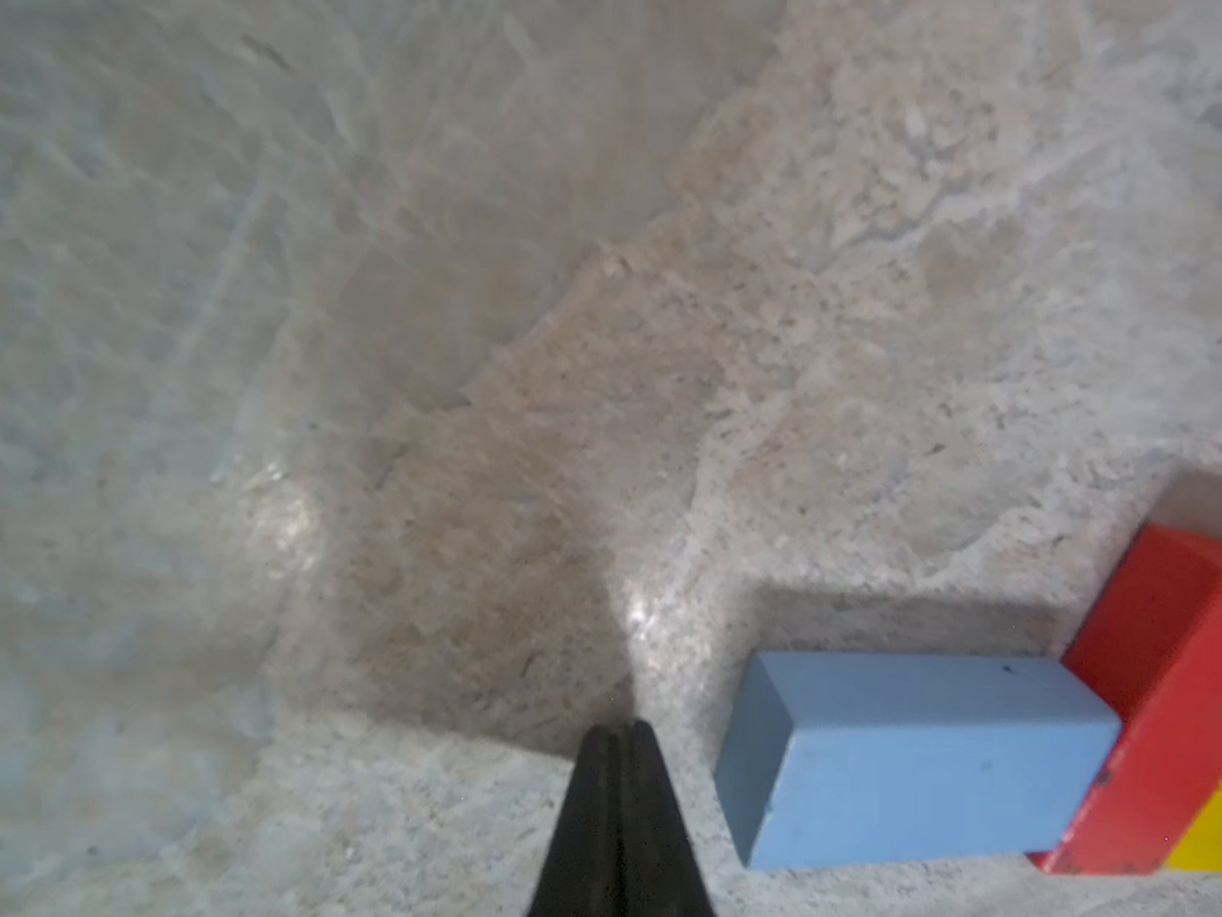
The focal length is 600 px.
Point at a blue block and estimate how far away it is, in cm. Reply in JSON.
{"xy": [884, 756], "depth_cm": 9.1}
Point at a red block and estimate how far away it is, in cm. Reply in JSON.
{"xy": [1208, 626], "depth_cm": 9.4}
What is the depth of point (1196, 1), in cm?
7.1
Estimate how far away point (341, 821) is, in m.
0.091
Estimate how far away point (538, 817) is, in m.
0.098
